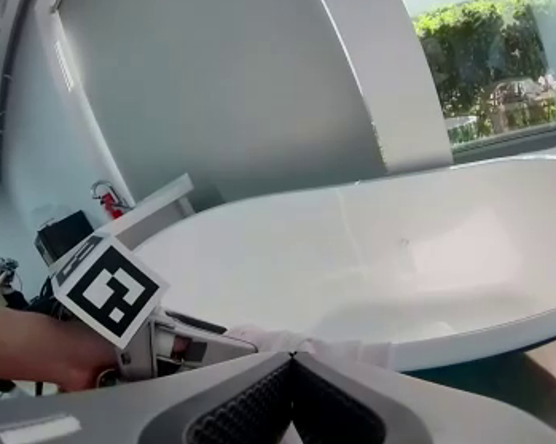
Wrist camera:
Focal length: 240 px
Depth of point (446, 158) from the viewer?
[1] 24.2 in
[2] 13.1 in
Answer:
1
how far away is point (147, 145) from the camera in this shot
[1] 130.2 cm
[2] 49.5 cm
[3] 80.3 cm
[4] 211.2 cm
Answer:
1
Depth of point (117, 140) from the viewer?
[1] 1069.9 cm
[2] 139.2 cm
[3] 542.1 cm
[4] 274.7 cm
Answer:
2
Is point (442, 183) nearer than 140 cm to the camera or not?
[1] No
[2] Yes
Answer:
2
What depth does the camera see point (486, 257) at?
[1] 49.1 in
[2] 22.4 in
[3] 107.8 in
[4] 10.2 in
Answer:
2
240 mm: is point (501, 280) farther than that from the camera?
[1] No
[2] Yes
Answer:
2
